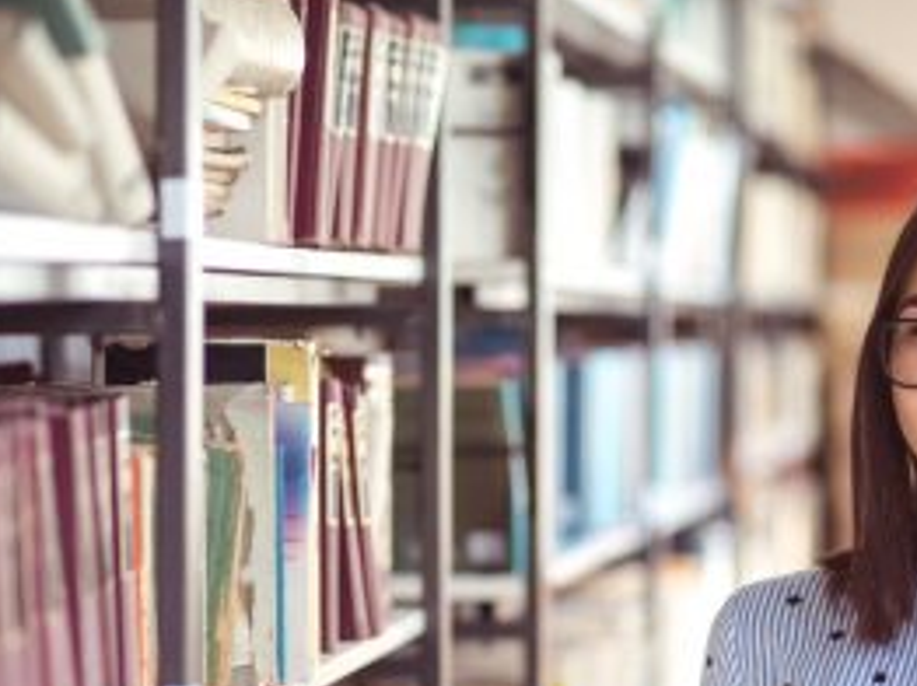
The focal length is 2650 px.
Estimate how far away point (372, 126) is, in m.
2.88
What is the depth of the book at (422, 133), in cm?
307.8
